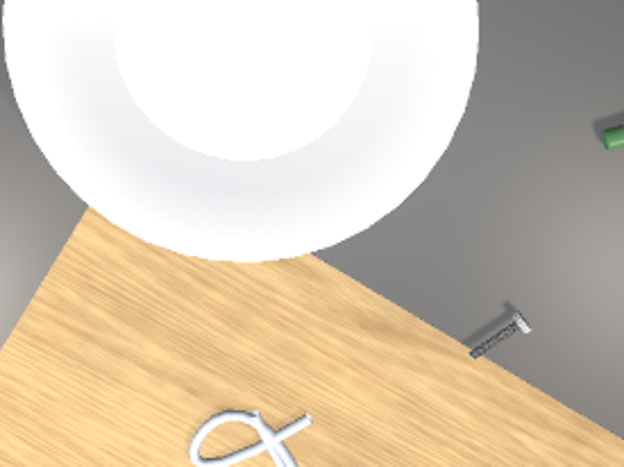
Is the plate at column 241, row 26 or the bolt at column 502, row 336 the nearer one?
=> plate
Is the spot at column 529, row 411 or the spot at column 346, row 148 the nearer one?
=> spot at column 346, row 148
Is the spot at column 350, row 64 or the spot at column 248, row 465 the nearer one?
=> spot at column 350, row 64
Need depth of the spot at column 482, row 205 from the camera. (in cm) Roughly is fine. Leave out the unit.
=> 43
